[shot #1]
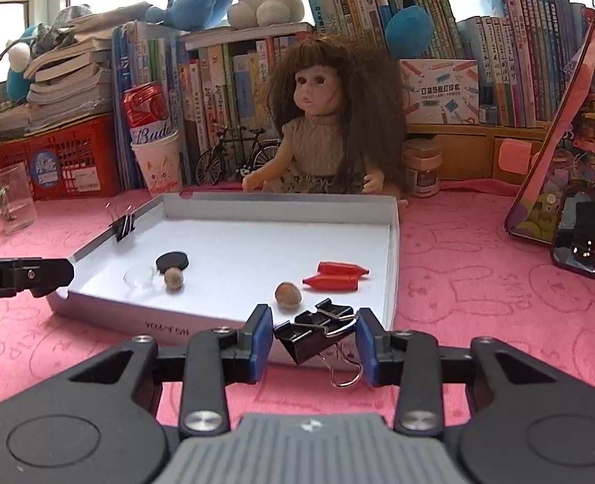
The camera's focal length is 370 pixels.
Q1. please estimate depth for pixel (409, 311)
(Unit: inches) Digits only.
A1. 10.9

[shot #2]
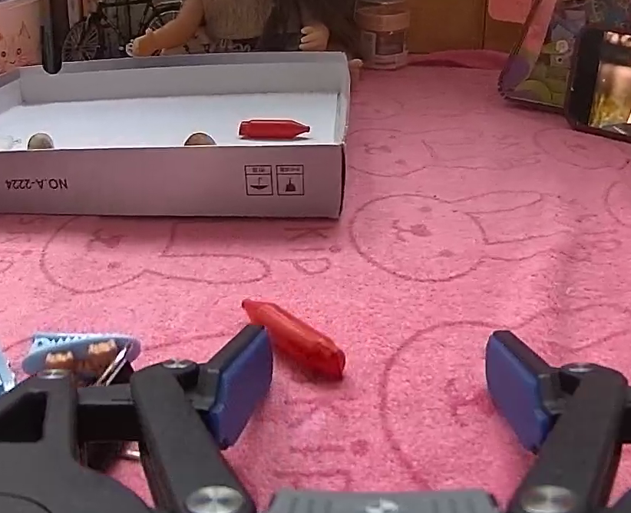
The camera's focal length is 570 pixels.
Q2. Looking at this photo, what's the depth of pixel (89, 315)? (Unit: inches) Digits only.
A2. 8.0

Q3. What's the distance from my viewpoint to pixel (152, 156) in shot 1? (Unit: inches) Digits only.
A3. 20.7

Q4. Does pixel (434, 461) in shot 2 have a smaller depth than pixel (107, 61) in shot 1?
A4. yes

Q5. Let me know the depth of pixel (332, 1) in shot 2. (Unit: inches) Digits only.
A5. 18.7

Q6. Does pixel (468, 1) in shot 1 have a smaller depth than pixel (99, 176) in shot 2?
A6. no

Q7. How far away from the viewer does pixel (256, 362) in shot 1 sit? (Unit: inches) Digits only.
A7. 3.9

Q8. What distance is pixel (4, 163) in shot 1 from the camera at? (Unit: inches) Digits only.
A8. 25.2

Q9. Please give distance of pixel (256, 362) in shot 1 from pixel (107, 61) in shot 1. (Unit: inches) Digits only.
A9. 25.8

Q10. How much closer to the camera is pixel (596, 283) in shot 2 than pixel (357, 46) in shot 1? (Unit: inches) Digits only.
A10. 7.5

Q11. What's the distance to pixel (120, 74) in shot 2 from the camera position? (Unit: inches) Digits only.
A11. 17.9

